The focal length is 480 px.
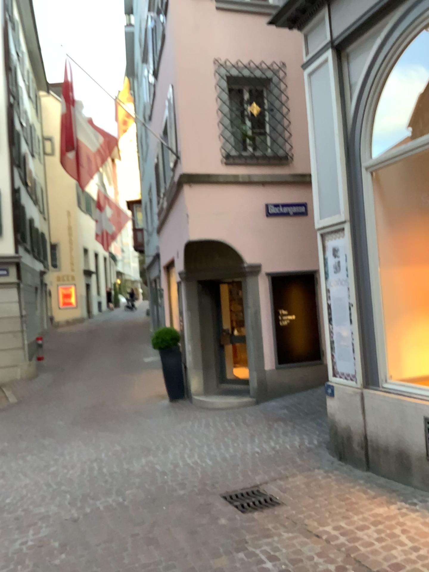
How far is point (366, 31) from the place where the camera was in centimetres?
437

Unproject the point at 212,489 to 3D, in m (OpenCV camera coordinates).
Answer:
(-0.01, 1.92, 4.39)

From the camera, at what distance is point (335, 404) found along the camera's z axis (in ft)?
15.6

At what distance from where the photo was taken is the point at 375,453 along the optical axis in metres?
4.36

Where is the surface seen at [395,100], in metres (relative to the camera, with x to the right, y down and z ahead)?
(1.70, -1.67, 4.47)

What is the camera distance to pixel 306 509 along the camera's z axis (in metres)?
3.80

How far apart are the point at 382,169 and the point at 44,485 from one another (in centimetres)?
464

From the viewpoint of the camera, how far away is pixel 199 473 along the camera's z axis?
4.82 meters

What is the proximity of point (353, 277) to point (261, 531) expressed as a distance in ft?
7.87

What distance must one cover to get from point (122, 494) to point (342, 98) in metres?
4.42

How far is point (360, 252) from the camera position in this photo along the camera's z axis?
4.57 meters

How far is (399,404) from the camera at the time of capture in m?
4.08

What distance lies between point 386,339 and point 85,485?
329 cm

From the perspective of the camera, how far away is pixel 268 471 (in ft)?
15.6

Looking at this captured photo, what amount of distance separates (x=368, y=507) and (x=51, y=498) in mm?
2899

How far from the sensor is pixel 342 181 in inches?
189

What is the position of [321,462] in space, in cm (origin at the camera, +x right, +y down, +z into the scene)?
(110, 185, 486)
